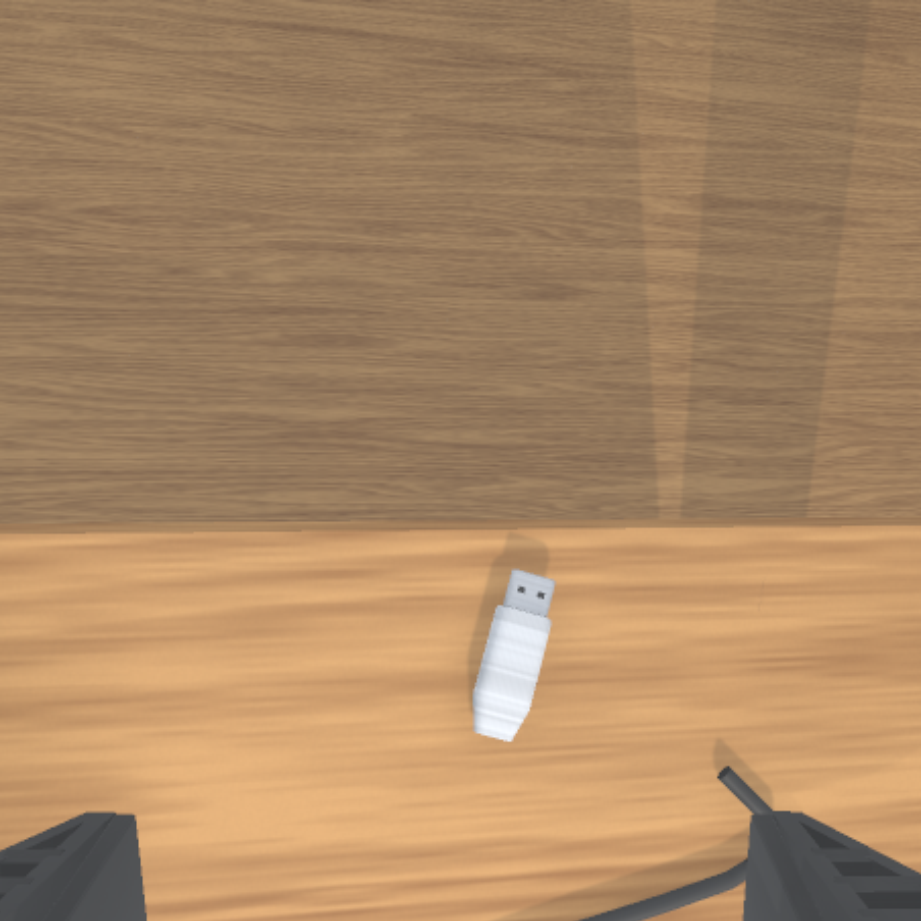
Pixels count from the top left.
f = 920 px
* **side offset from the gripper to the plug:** 0.9 cm right
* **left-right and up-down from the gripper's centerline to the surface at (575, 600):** 2.1 cm right, then 0.8 cm up
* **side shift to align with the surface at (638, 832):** 3.2 cm right
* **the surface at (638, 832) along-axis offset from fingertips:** 5.3 cm
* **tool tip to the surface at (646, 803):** 7.0 cm
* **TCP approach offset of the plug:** 5.6 cm
